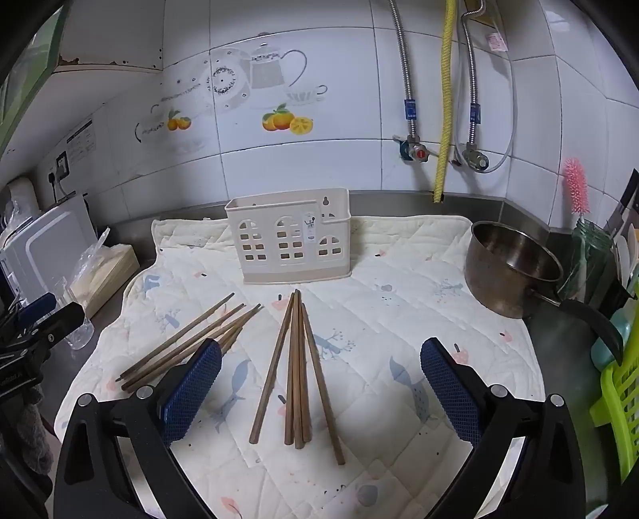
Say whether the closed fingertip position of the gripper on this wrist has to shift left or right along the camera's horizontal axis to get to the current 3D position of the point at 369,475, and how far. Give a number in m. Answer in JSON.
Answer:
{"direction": "right", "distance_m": 0.044}

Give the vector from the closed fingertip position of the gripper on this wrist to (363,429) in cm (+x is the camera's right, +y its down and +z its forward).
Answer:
(4.3, 12.0, 7.7)

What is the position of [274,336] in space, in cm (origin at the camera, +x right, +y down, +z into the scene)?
(-6.0, 8.8, 32.5)

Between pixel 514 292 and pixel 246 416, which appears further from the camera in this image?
pixel 514 292

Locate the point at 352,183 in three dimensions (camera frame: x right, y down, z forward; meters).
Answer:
(0.070, -0.182, 0.480)

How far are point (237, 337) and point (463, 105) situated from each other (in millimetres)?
585

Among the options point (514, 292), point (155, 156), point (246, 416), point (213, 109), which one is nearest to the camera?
point (246, 416)

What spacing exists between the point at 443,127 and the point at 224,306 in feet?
1.735

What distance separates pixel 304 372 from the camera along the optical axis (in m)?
0.270

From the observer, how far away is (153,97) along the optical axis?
358 millimetres

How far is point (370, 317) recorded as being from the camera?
342mm

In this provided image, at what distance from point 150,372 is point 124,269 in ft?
1.201

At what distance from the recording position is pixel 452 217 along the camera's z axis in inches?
18.45

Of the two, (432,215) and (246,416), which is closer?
(246,416)

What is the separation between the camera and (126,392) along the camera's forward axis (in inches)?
9.00

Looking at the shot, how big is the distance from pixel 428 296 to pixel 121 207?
78.2 centimetres

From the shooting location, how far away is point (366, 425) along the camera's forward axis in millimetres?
209

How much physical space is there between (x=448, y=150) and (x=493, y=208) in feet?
0.584

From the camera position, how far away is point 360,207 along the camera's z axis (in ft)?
1.585

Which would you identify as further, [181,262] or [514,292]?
[181,262]

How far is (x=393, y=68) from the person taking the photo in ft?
1.105

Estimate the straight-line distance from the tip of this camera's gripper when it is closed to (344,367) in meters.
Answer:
0.167

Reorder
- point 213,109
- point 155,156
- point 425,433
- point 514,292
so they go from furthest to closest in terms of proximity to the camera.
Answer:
point 155,156, point 213,109, point 514,292, point 425,433

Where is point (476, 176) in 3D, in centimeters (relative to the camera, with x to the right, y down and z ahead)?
(35.5, -21.5, 44.2)

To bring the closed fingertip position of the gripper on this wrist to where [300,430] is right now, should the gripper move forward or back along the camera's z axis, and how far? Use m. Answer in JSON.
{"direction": "forward", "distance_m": 0.079}

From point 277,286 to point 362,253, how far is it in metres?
0.182

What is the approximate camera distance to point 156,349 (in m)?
0.301
